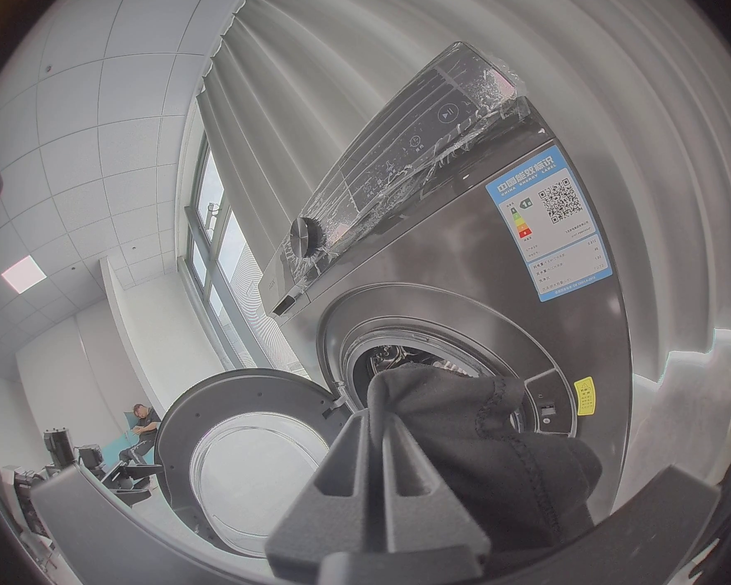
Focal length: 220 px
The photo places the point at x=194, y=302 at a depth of 3.095 meters.
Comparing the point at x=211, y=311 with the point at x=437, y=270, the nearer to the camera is the point at x=437, y=270.
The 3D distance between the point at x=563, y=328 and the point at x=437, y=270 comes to 0.132 meters.
